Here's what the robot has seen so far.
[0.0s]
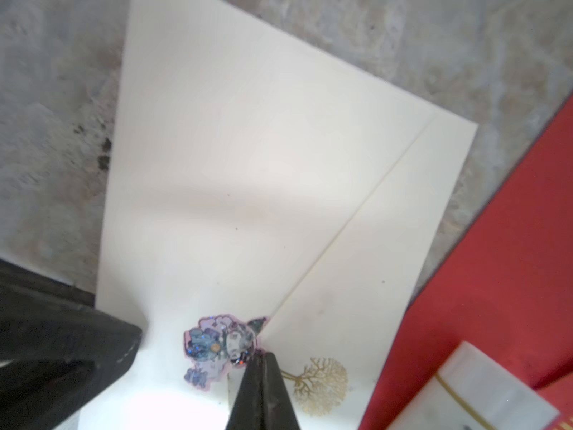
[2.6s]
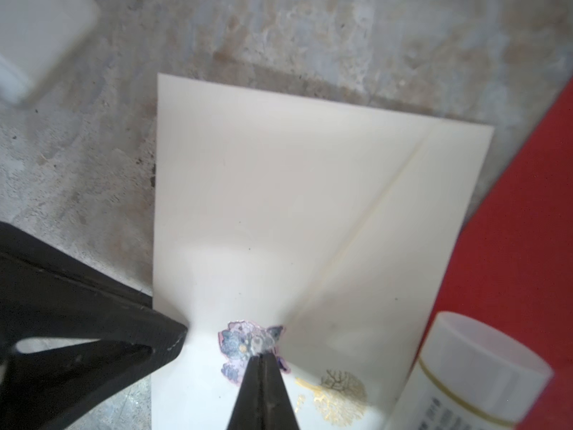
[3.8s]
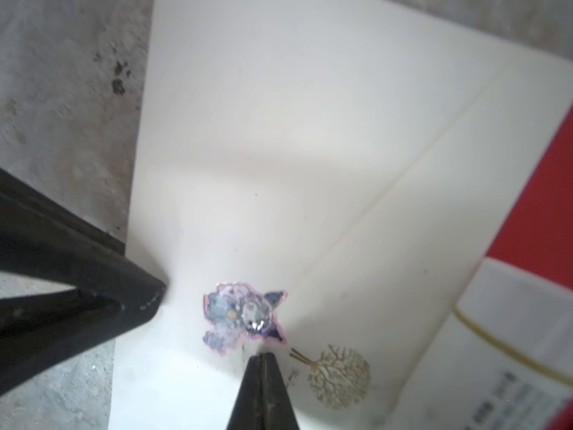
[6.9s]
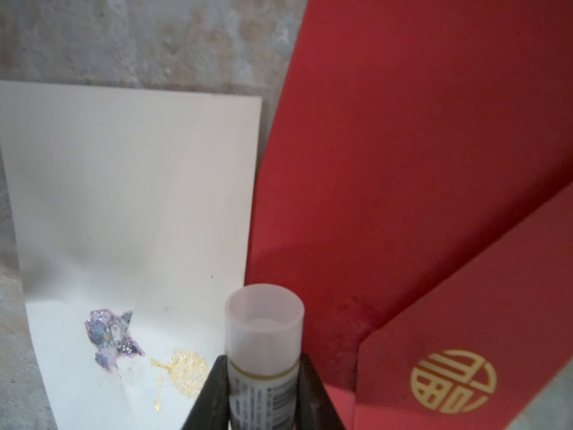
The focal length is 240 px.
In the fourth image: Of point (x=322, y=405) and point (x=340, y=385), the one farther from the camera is point (x=340, y=385).
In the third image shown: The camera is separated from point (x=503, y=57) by 0.072 m.
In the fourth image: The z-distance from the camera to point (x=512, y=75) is 0.071 m.
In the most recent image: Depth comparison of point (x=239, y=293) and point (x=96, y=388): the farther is point (x=96, y=388).
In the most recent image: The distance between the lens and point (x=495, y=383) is 0.087 m.
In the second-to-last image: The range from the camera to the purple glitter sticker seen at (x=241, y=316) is 0.090 m.
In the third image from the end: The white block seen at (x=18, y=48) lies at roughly 0.130 m from the camera.
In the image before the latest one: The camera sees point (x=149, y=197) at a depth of 0.092 m.
